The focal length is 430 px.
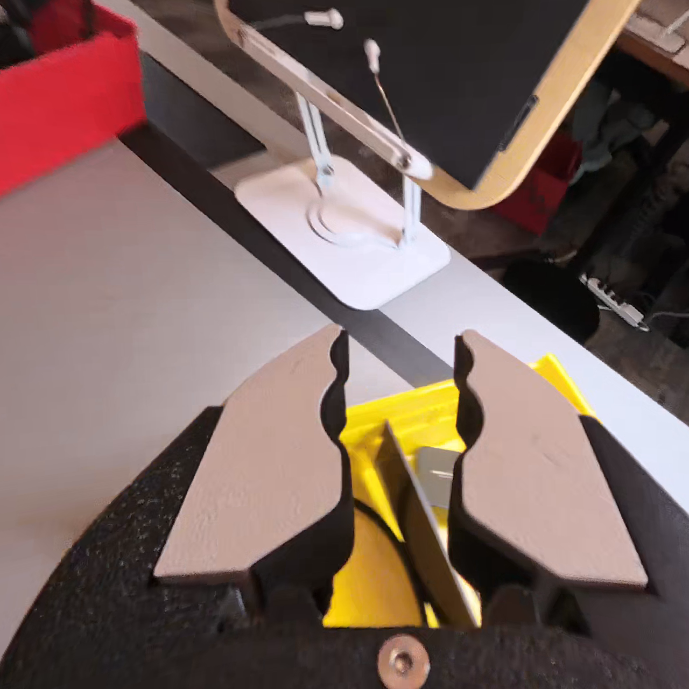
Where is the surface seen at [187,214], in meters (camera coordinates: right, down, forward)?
(-0.159, -0.138, 0.499)

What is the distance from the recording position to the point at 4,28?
48.3 centimetres

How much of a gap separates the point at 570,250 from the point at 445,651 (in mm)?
1946

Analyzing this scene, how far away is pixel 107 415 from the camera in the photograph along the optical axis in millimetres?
364

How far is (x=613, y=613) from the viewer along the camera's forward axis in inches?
2.06

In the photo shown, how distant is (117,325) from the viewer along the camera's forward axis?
16.19 inches

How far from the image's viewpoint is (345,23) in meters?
0.348

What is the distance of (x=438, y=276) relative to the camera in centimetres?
49.9

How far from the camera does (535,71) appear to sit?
0.904ft

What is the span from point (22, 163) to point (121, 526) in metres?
0.521

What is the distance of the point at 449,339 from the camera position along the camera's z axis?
1.467 ft

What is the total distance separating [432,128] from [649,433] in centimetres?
36.9

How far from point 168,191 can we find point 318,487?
0.512m

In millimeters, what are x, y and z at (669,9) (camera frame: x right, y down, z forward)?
(950, -969, 1157)

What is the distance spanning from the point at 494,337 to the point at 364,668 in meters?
0.445

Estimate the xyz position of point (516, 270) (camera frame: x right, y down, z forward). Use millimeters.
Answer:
(627, -263, 1471)

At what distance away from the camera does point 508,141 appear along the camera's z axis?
29.7cm
